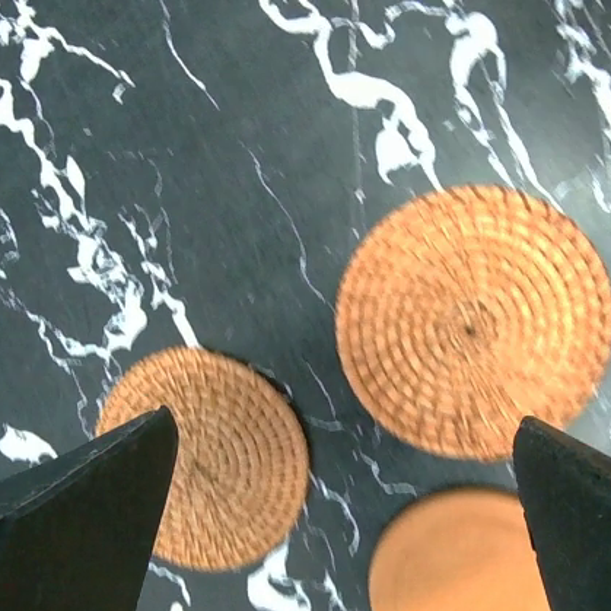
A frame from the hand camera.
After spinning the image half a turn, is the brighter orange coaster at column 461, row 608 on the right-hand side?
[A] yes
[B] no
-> B
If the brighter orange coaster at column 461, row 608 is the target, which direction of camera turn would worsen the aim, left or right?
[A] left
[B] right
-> A
